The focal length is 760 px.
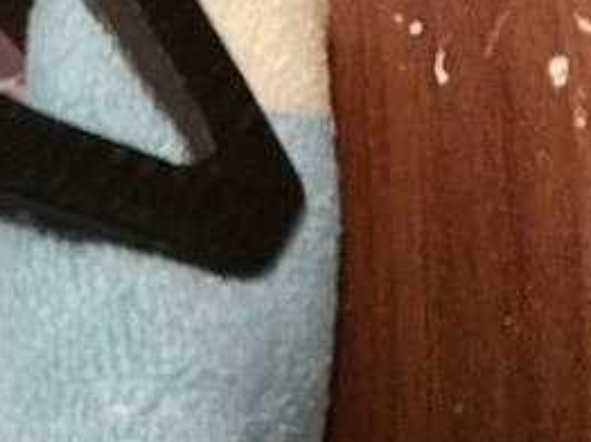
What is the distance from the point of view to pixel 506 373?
0.10 m

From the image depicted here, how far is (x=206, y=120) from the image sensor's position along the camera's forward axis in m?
0.09

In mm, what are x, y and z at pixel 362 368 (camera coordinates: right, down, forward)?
(10, 21, 107)

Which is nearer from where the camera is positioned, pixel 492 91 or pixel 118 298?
pixel 118 298

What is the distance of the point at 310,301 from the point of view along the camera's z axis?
96 mm

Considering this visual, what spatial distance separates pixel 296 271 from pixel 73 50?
1.55 inches

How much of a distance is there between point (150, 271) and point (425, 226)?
42mm

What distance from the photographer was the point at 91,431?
0.265 feet

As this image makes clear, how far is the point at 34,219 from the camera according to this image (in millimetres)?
79

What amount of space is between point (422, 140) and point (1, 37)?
13.4cm

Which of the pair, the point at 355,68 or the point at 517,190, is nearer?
the point at 517,190

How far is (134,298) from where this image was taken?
0.274 feet

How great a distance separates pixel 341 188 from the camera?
117 mm

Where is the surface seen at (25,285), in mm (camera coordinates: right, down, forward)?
(-31, 7, 84)

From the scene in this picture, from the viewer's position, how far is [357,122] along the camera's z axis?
11.8cm

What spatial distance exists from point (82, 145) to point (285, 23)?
0.04 m

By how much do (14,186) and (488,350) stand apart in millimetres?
62

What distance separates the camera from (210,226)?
86 millimetres

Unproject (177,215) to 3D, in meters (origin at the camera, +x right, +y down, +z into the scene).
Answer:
(-0.013, -0.001, 0.084)

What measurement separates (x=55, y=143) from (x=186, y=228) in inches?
0.70
